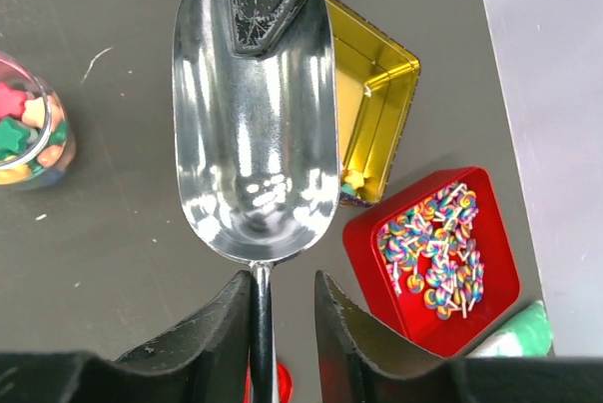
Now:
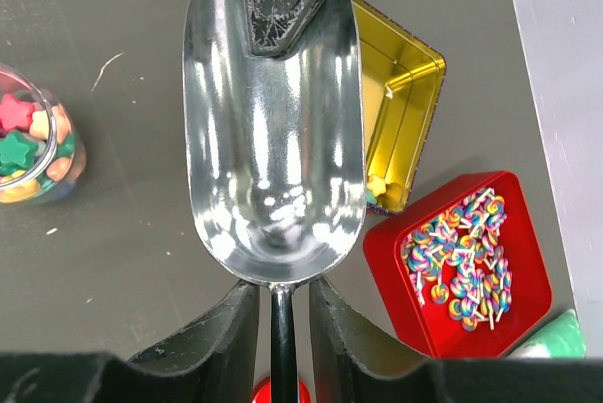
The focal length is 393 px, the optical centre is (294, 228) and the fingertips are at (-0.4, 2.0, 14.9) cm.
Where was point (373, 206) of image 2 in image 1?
[351, 197]
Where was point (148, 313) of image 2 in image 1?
[134, 297]
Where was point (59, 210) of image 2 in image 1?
[48, 197]
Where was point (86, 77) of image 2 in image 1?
[76, 69]
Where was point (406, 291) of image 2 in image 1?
[383, 280]
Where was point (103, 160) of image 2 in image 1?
[92, 149]
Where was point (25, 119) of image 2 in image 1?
[18, 107]
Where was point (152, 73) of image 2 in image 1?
[139, 67]
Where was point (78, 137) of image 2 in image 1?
[69, 126]
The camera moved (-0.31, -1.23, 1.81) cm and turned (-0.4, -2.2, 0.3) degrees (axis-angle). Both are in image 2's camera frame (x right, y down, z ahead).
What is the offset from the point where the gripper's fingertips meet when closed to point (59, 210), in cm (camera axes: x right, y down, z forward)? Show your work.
In image 1: (48, 197)
Lens distortion: small
Corrected for the turn = (48, 197) rotated by (0.4, 2.2, -0.3) degrees = (68, 196)
Shift in y = 196 − 210 = -14 px
Pixels from centre = 196 − 228 = -32 px
Depth = (focal length × move down − pixels from centre × move ahead) ÷ shift = (393 × (-1.23) − (-32) × 1.81) ÷ (-14) = (-483.39 − (-57.92)) ÷ (-14) = -425.47 ÷ (-14) = 30.4 cm
Right of the camera ≈ -18.4 cm
Down from the camera ≈ -1.4 cm
From the fingertips = (right, down, depth) − fingertips = (-18.4, -1.4, 30.4) − (-0.4, 2.0, 14.9) = (-18.0, -3.4, 15.5) cm
Would the fingertips close on that exact spot? no
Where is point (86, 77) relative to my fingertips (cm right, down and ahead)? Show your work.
In image 1: (76, 69)
Lens distortion: small
Corrected for the turn = (76, 69) rotated by (0.4, 2.2, -0.3) degrees = (94, 70)
Shift in x = 94 − 86 = 8 px, too small to triangulate
Depth ≈ 31.0 cm
Right of the camera ≈ -16.7 cm
Down from the camera ≈ -12.1 cm
From the fingertips = (right, down, depth) − fingertips = (-16.7, -12.1, 31.0) − (-0.4, 2.0, 14.9) = (-16.3, -14.1, 16.1) cm
Would the fingertips close on that exact spot? no
